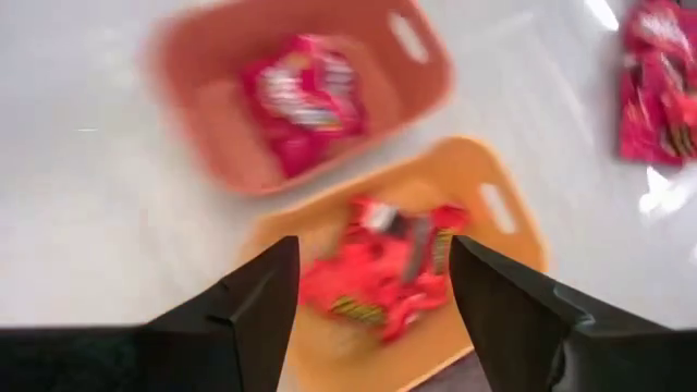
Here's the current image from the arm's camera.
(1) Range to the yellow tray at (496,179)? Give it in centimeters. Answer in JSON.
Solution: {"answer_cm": 21}
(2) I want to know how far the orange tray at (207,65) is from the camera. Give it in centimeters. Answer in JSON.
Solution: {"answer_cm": 22}
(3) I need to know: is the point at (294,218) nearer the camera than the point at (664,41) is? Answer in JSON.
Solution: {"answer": true}
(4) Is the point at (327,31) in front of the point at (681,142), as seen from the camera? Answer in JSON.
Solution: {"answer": true}
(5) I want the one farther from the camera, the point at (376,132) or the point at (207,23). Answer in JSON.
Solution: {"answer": "point at (376,132)"}
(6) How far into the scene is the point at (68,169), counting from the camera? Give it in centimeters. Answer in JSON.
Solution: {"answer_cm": 21}
